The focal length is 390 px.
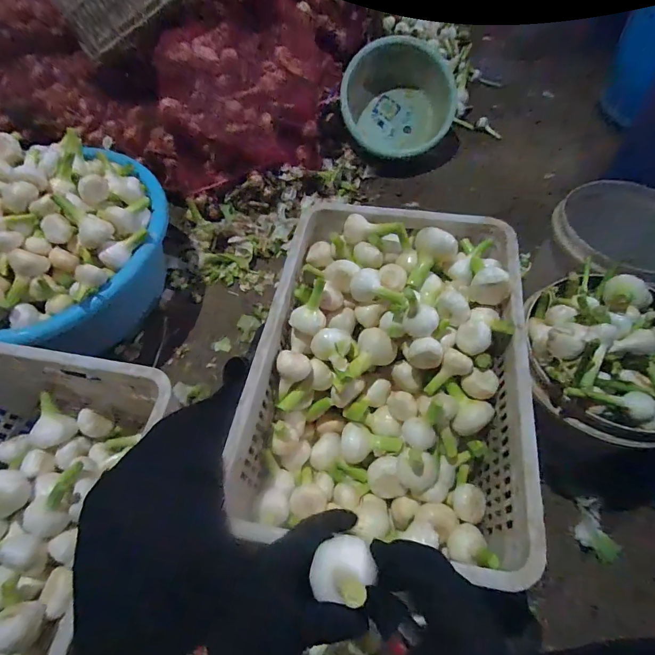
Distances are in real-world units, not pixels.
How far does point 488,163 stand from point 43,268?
1.186 metres

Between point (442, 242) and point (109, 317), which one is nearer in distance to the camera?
point (442, 242)

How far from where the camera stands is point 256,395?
506 mm

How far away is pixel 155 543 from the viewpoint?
38.7 cm

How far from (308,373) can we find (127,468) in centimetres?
25.4

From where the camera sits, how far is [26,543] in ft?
1.724

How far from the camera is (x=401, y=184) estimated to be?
3.813 ft

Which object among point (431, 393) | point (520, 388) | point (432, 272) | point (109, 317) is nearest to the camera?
point (520, 388)

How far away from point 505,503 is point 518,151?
1119 mm

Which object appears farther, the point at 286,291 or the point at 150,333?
the point at 150,333

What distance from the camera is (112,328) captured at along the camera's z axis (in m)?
0.774

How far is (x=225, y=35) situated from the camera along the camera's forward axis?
959 millimetres

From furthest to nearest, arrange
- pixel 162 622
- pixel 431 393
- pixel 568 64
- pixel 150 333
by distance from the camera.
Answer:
pixel 568 64, pixel 150 333, pixel 431 393, pixel 162 622

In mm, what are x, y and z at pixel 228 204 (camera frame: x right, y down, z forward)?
(-259, -323, 1014)

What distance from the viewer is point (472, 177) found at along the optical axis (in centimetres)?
116.8

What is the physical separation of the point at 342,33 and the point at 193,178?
679 millimetres

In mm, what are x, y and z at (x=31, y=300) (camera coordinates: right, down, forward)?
(-516, -47, 673)

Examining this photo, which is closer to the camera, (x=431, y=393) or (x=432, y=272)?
(x=431, y=393)

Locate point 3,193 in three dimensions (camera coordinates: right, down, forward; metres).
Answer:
(-0.574, -0.238, 0.685)

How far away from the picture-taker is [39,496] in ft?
1.836

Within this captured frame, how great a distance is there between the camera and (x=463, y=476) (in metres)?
0.563

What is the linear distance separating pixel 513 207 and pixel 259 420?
950mm

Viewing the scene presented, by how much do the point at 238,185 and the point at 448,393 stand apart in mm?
755
